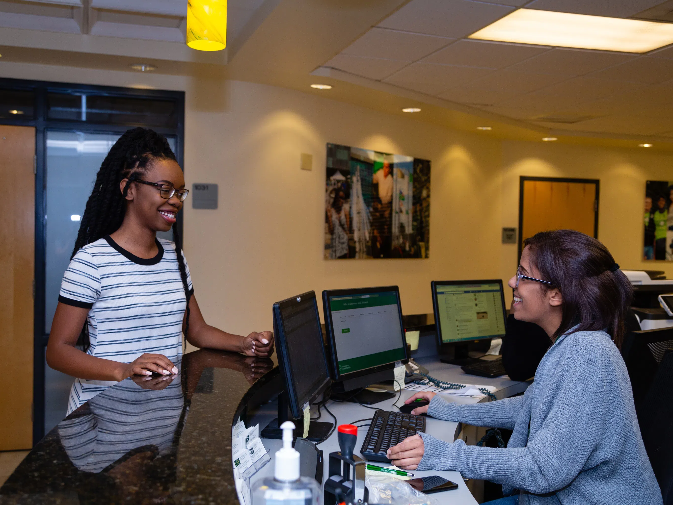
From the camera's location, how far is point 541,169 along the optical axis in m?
7.02

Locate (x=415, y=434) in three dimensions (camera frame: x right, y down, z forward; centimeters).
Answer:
(24, 56, 176)

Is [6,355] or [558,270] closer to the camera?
[558,270]

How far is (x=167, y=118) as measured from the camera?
420cm

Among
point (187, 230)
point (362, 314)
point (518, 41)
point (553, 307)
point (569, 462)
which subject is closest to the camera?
point (569, 462)

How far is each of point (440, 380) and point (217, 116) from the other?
8.56 feet

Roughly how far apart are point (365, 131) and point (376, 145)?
0.20 m

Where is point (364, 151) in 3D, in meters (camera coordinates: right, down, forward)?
(0.25, -0.90, 5.14)

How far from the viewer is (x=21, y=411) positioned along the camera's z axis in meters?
3.89

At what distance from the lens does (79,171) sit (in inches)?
158

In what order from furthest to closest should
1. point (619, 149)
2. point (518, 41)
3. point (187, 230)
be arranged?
point (619, 149), point (187, 230), point (518, 41)

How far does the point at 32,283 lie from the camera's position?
3899 millimetres

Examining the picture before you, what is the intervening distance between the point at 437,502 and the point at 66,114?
3.70m

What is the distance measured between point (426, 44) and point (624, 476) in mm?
2835

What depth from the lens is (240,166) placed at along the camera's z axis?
4349 mm

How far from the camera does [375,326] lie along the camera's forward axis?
2.35 meters

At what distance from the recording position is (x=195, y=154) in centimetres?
420

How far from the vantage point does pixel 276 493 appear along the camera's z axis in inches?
33.2

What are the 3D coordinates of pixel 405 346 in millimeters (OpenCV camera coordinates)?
(303, 412, 2521)

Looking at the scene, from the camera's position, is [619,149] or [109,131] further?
[619,149]

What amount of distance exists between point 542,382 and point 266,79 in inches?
132

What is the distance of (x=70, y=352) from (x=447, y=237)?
4.97 metres
